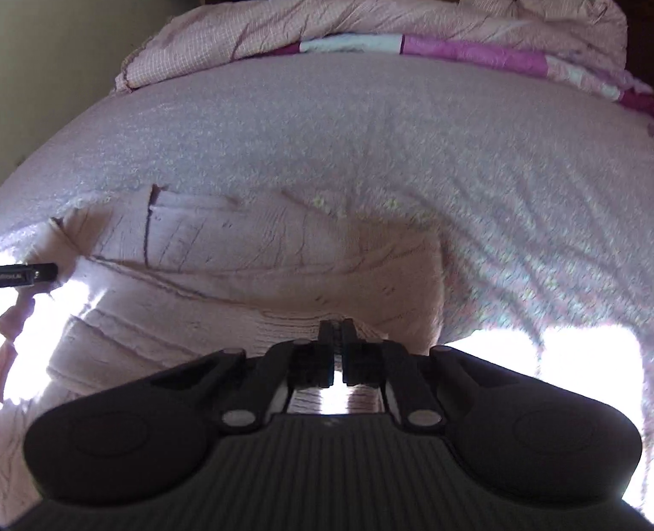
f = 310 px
Operator: Depth to pixel (354, 163), please. In millimeters, please. Leave out the unit.
Robot: 330
Operator: How far is pixel (357, 12) beyond pixel (179, 264) as seen from the camera, in millimeters? Leave out the unit.
Robot: 383
Operator: What distance is there between pixel (322, 240) and pixel (357, 12), in millimeters? Leave out the unit.
Robot: 752
Operator: How far away from the viewer does pixel (144, 114) sit, in millimeters? Leave out the unit.
Robot: 535
Operator: What is the depth value of pixel (291, 106), in millimeters? Leave out the unit.
Robot: 458
